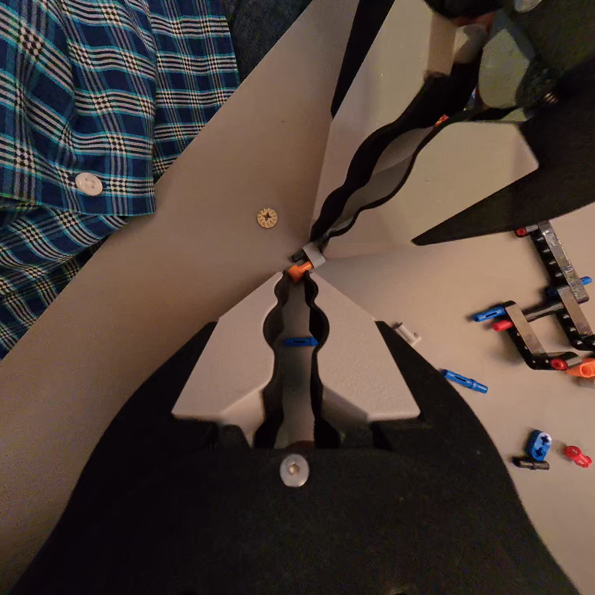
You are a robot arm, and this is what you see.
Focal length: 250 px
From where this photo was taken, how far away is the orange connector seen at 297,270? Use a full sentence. The range from the camera to the orange connector seen at 297,270 is 15.1 centimetres.
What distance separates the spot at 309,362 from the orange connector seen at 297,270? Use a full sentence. The distance of the spot at 309,362 from the orange connector seen at 297,270 is about 5.6 centimetres.
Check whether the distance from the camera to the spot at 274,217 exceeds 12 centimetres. Yes
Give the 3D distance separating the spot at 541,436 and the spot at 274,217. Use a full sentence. The spot at 541,436 and the spot at 274,217 are 19.8 centimetres apart.
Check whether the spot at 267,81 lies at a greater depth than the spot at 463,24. Yes
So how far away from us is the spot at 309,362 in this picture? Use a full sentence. From where the picture was taken, the spot at 309,362 is about 14.9 centimetres away.
